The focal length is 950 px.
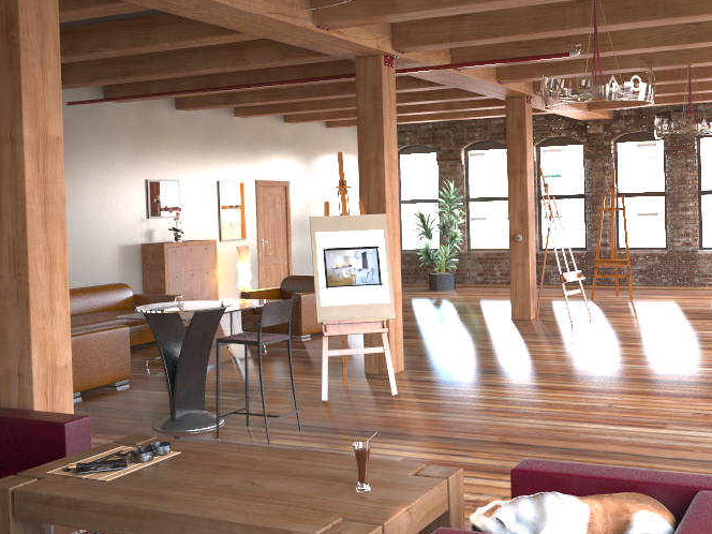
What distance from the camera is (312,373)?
9.46 meters

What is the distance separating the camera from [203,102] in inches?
536

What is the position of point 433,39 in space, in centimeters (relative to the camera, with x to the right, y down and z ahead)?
(72, -212, 873)

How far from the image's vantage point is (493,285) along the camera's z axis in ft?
60.3

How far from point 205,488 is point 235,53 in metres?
6.76

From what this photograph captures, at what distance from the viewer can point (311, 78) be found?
10.3 metres

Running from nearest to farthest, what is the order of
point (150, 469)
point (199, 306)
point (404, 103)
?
1. point (150, 469)
2. point (199, 306)
3. point (404, 103)

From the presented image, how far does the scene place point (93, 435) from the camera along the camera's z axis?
23.5ft

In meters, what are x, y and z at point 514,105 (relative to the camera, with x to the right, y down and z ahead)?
(2.18, -2.23, 12.95)

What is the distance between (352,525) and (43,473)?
5.07 feet

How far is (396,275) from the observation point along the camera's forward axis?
929 centimetres

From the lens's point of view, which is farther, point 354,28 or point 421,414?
point 354,28

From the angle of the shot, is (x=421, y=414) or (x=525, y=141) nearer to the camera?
(x=421, y=414)

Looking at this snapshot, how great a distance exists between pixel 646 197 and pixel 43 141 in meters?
13.7

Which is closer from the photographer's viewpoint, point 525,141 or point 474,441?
point 474,441

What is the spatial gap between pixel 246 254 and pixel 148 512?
10801 millimetres

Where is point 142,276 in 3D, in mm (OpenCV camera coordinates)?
(-2954, 121, 13269)

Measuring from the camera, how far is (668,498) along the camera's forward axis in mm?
3452

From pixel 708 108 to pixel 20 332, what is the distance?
45.6 feet

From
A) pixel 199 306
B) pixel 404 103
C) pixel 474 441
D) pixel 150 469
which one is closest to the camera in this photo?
pixel 150 469

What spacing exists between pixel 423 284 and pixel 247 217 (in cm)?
491

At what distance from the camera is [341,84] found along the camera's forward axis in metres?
12.5

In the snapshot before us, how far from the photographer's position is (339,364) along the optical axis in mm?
9979
